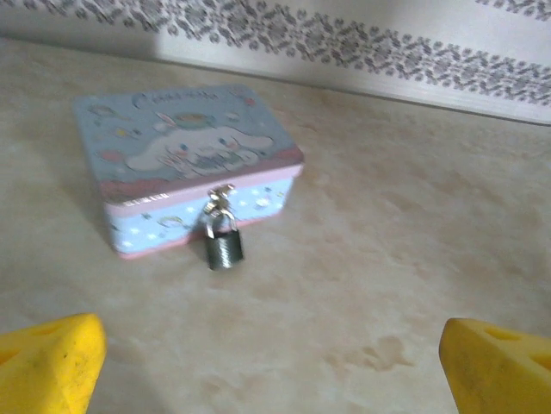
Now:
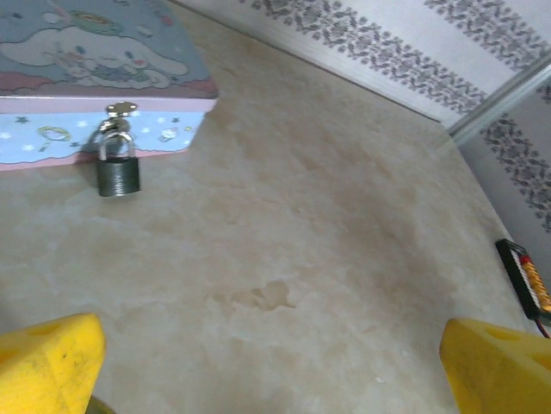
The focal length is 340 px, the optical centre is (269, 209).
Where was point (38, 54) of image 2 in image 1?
[153, 160]
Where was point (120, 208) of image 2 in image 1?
[229, 278]
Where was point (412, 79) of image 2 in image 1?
[508, 88]
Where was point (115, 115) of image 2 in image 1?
[217, 197]
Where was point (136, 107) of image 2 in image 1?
[233, 187]
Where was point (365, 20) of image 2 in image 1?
[440, 44]
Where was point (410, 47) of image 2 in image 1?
[498, 57]
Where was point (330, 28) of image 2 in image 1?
[403, 61]
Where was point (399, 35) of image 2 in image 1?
[482, 49]
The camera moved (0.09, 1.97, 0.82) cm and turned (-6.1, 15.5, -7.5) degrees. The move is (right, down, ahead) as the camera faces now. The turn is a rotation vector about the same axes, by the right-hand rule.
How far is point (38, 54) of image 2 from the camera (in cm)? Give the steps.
Same point in image 1: (153, 160)
Lens distortion: small
Without the rotation = (153, 160) rotated by (6.1, -15.5, 7.5) degrees = (44, 88)
Shift in y = 88 - 54 = 34 px
Pixels from centre = 88 - 209 = -121 px
Depth = (focal length · move down - pixels from centre · move ahead) / shift = (340 · 1.97 - (-121) · 0.82) / 34 = (669.8 - (-99.22)) / 34 = 769.02 / 34 = 22.6 cm
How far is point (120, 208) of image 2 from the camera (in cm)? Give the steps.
Same point in image 1: (229, 278)
Lens distortion: small
Without the rotation = (229, 278) rotated by (6.1, -15.5, 7.5) degrees = (125, 232)
Shift in y = 232 - 208 = 24 px
Pixels from centre = 232 - 209 = 23 px
Depth = (focal length · move down - pixels from centre · move ahead) / shift = (340 · 1.97 - 23 · 0.82) / 24 = (669.8 - 18.86) / 24 = 650.94 / 24 = 27.1 cm
